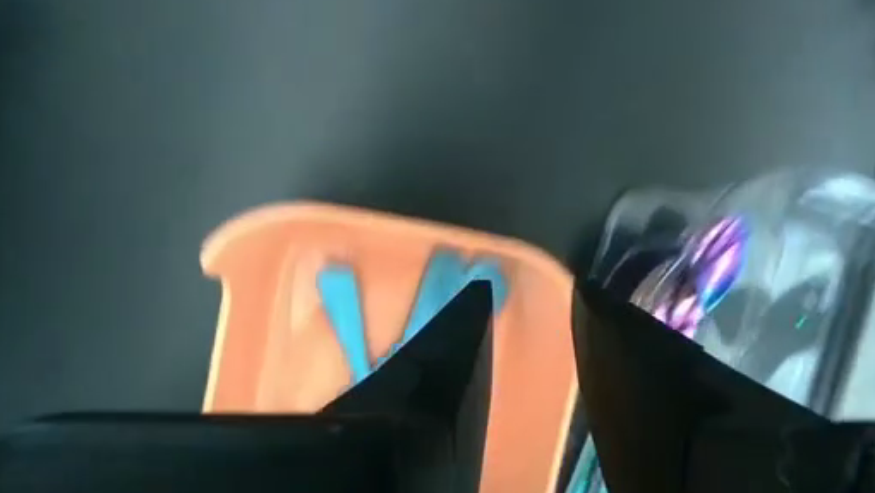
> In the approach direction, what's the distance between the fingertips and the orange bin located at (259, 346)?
About 12.8 cm
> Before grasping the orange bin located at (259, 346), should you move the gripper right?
No
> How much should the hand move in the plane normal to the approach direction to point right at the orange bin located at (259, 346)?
Left: 11.5 cm and down: 9.8 cm
